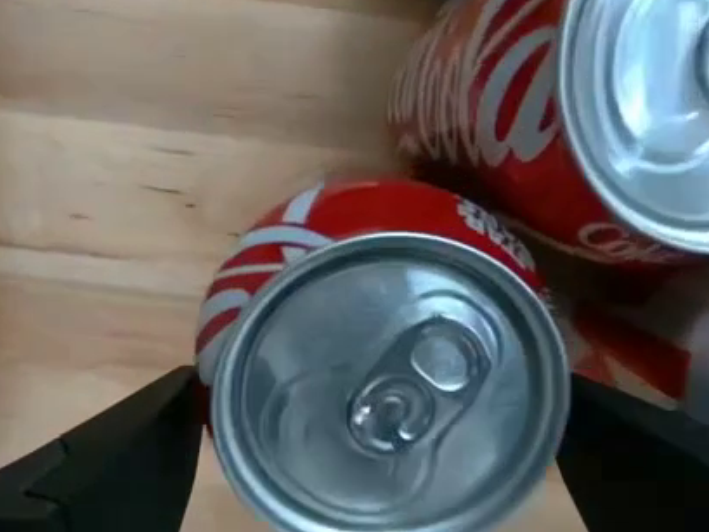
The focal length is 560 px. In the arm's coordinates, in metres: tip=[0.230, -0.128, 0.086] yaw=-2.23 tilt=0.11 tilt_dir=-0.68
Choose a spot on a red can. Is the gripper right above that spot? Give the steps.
Red can: pixel (380, 389)
Spot straight below the gripper: (389, 387)
Gap right in the picture ≈ -0.004 m
Gap up in the picture ≈ 0.010 m
Picture right, in the arm's axes = (cos(yaw), sin(yaw)) = (cos(-2.23), sin(-2.23)) = (-0.612, -0.790)
Picture up, in the arm's axes = (-sin(yaw), cos(yaw)) = (0.790, -0.612)
Move = gap right × picture right + gap up × picture up = -0.004 × (-0.612, -0.790) + 0.010 × (0.790, -0.612) = (0.010, -0.003) m
New position = tip + move = (0.230, -0.128) + (0.010, -0.003) = (0.240, -0.131) m
Length of the move = √(0.010² + (-0.003)²) = 0.010 m
Lined up (within 0.02 m)? 0.010 < 0.02, so yes
